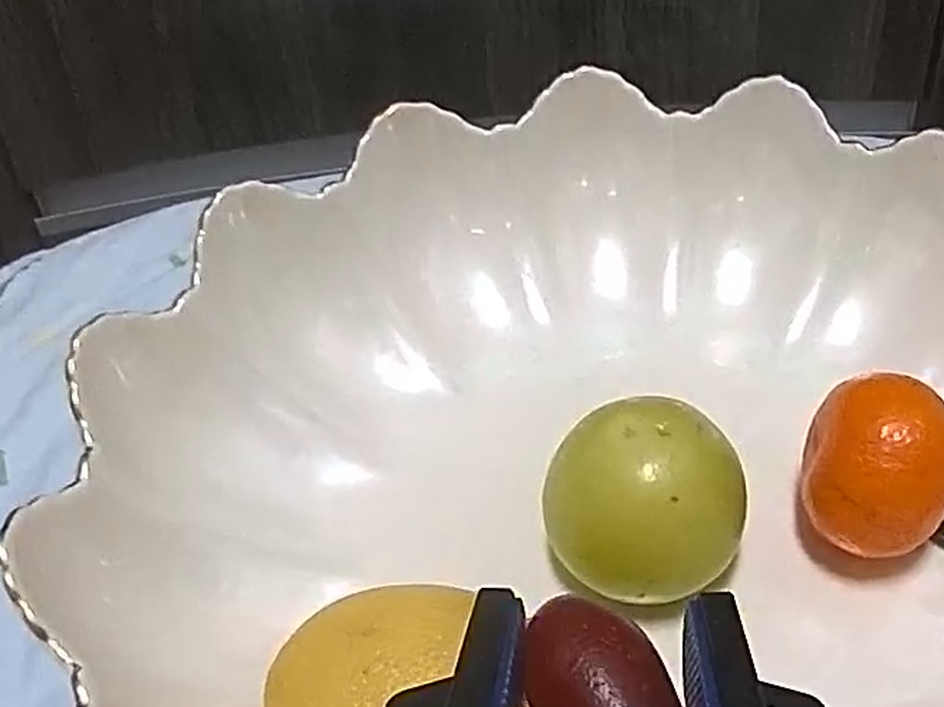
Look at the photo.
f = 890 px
Input: Were both items moved onto the same ray from the camera without changing their distances, which would be the occluded one, the green fruit at (641, 490) or the dark red oval fruit at (601, 697)?
Output: the green fruit
Input: Which way does the dark red oval fruit at (601, 697) slide in the picture if it's pulled away from the yellow fruit at (385, 638), right or left?
Output: right
Input: If I'm facing the camera, should I look to my right or left of the dark red oval fruit at (601, 697) to find the yellow fruit at (385, 638)?
Output: right
